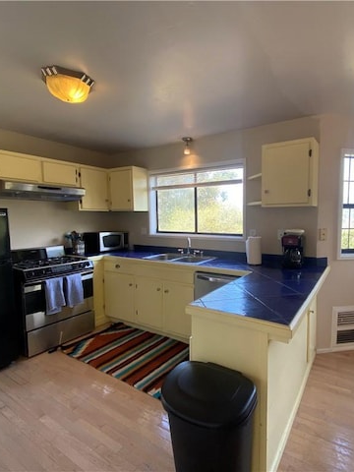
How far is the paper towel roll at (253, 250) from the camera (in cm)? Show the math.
Opposite edges: (253, 236), (254, 265)
Physical span ≈ 31.7 cm
Apparent span = √((254 - 253)² + (265 - 236)²) = 29 px
Focal length ≈ 250 px
Distance = focal length · physical span / apparent span = 250 · 31.7 / 29 = 273.3 cm
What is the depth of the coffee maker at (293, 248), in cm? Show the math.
Opposite edges: (292, 229), (292, 268)
Physical span ≈ 37.8 cm
Apparent span = 268 - 229 = 39 px
Distance = focal length · physical span / apparent span = 250 · 37.8 / 39 = 242.3 cm
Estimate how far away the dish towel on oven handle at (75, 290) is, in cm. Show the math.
Opposite edges: (73, 274), (75, 306)
Physical span ≈ 36.2 cm
Apparent span = √((75 - 73)² + (306 - 274)²) = 32 px
Distance = focal length · physical span / apparent span = 250 · 36.2 / 32 = 282.8 cm
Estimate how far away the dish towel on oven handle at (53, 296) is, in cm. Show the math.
Opposite edges: (53, 277), (55, 313)
Physical span ≈ 37.3 cm
Apparent span = √((55 - 53)² + (313 - 277)²) = 36 px
Distance = focal length · physical span / apparent span = 250 · 37.3 / 36 = 259.0 cm
